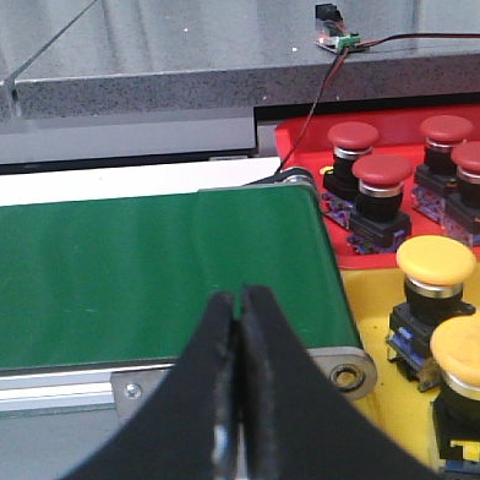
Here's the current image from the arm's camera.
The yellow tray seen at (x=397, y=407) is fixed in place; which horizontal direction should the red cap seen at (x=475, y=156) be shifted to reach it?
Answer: left
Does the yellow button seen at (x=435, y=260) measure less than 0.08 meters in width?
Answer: yes
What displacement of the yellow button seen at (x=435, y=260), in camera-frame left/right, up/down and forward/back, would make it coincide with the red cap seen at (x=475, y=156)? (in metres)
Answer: 0.06 to the right, then 0.05 up, then 0.10 forward
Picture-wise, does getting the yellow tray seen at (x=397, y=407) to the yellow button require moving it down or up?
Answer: up
